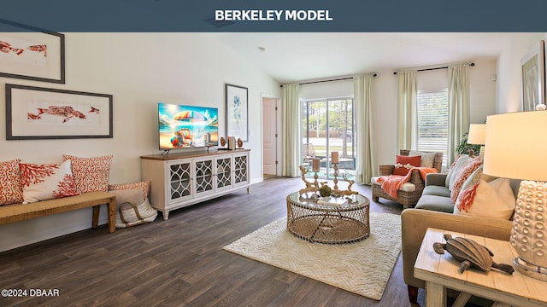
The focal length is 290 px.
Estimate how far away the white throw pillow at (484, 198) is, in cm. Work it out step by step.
Edges: (455, 202), (515, 202)
Actual size: about 37.9 cm
Size in the image = 515 - 455 = 60 px
Depth = focal length * actual size / size in the image = 290 * 37.9 / 60 = 183.2 cm
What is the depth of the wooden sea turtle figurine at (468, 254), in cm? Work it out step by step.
Edges: (443, 235), (514, 271)
Actual size: about 36.1 cm
Size in the image = sqrt((514 - 443)^2 + (271 - 235)^2) = 80 px
Depth = focal length * actual size / size in the image = 290 * 36.1 / 80 = 130.9 cm
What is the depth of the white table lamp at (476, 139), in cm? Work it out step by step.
Edges: (482, 123), (479, 155)
Actual size: about 39.2 cm
Size in the image = sqrt((482 - 479)^2 + (155 - 123)^2) = 32 px
Depth = focal length * actual size / size in the image = 290 * 39.2 / 32 = 355.2 cm
